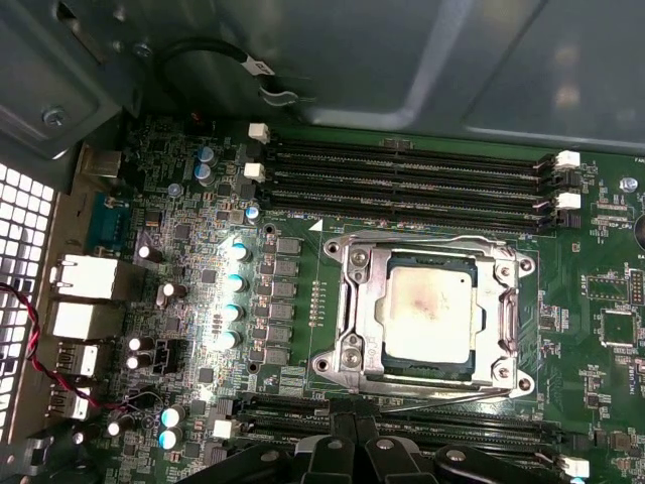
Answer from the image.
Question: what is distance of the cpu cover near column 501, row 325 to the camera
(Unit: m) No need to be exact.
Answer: The depth is 0.18m.

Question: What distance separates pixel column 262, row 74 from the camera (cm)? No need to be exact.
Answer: About 17cm from the camera.

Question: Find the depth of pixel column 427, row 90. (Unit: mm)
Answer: 171mm from the camera.

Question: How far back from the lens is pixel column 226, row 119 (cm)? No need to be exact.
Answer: 21cm, roughly.

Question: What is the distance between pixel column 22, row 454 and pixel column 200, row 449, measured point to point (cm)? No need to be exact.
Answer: Just about 7cm.

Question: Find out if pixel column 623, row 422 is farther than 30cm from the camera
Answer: no

